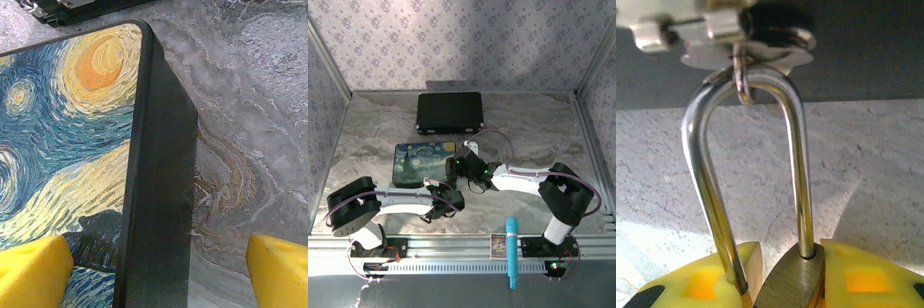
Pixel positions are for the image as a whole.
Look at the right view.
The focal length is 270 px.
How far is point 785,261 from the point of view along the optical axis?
8.1cm

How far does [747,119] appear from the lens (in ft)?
0.354

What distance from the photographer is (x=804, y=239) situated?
7.9cm

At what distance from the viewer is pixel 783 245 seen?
4.02 inches

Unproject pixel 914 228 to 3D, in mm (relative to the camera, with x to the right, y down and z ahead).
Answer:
(47, 24, 85)

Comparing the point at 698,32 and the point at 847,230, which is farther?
the point at 847,230

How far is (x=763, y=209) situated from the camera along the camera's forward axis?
4.15 inches

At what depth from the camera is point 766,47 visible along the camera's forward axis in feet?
0.151

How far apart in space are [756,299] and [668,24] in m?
0.065

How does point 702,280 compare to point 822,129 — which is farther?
point 822,129

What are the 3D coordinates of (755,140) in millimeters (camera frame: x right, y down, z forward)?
(-6, -5, 107)

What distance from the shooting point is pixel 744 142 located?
10.9 centimetres

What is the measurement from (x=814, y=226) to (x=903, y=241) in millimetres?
30

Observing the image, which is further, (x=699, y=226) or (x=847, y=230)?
(x=699, y=226)

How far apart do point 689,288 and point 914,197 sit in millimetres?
72

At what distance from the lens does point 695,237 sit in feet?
0.384

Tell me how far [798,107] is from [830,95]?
3.1cm

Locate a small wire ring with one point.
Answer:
[741,90]
